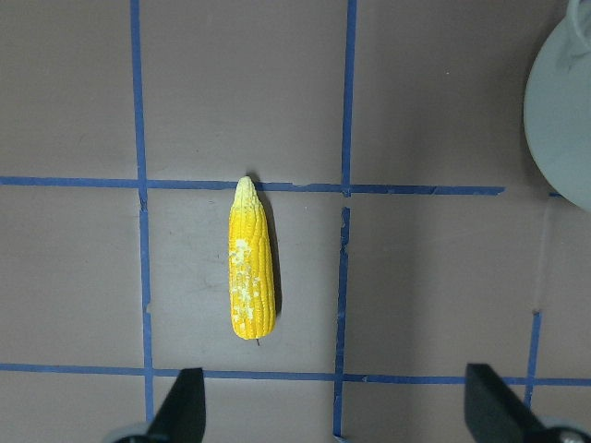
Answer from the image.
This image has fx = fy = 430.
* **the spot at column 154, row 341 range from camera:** 534 mm.
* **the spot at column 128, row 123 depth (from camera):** 490 mm.
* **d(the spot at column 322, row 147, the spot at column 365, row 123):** 55 mm.
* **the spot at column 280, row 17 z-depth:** 470 mm.
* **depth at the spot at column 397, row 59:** 476 mm.
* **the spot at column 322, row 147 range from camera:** 493 mm.
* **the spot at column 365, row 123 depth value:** 488 mm.
